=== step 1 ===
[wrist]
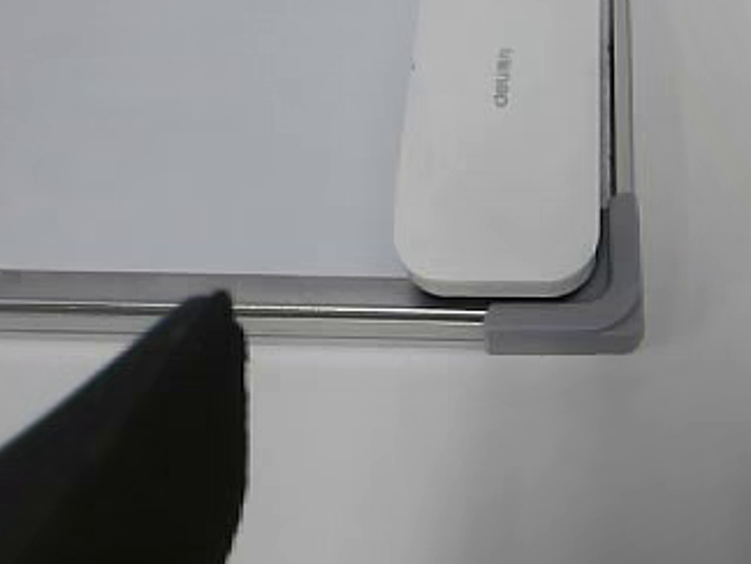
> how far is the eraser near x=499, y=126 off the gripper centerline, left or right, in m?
0.007 meters left
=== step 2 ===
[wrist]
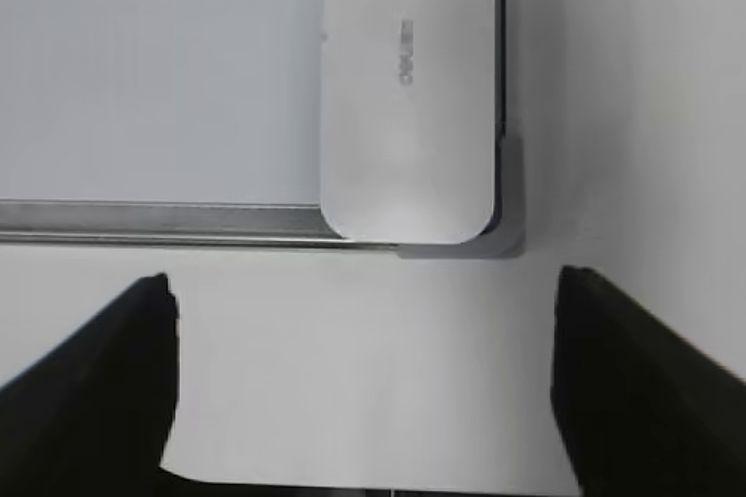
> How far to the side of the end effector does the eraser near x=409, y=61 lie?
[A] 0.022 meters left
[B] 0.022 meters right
[B] 0.022 meters right
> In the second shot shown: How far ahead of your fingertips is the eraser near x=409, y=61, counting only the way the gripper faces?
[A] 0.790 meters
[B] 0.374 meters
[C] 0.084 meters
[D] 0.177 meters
[D] 0.177 meters
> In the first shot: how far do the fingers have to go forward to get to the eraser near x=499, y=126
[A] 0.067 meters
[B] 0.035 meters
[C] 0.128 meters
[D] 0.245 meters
[D] 0.245 meters
